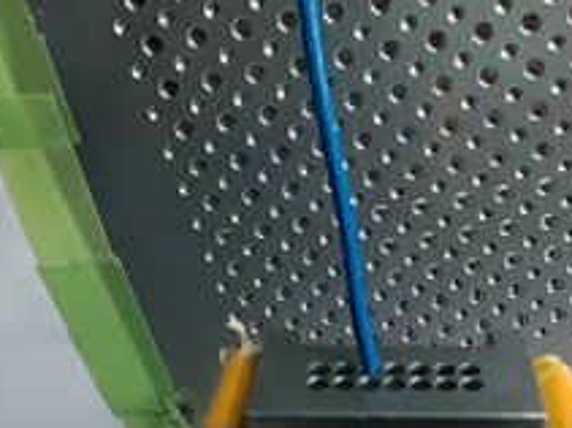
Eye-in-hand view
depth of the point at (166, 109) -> about 38.1 cm
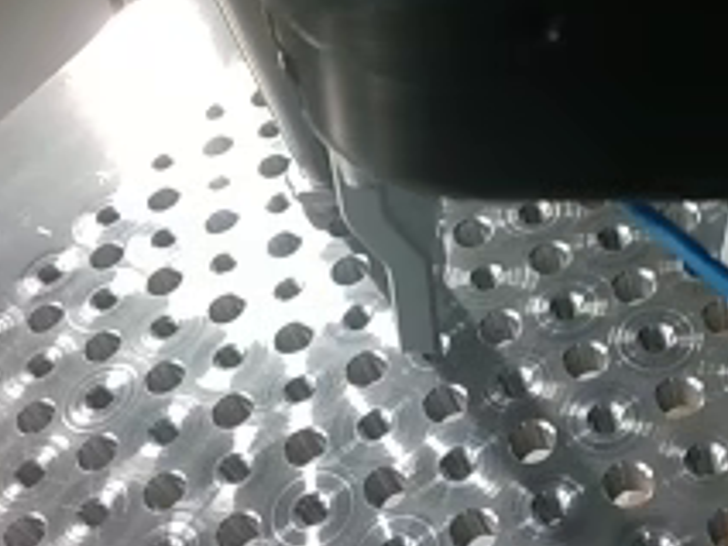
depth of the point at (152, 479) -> about 21.3 cm
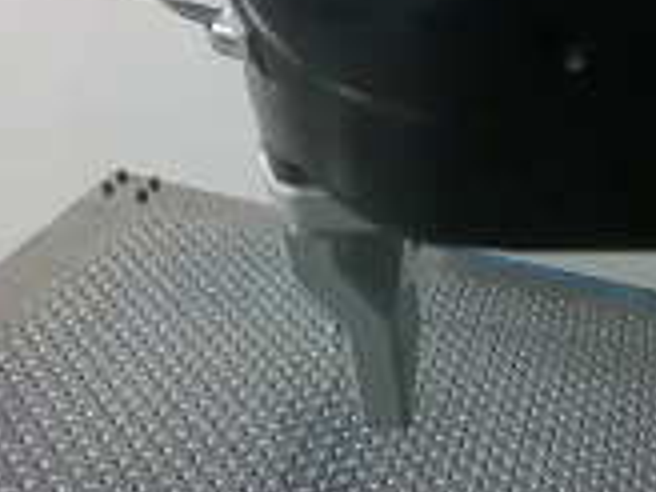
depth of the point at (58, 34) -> about 164.4 cm
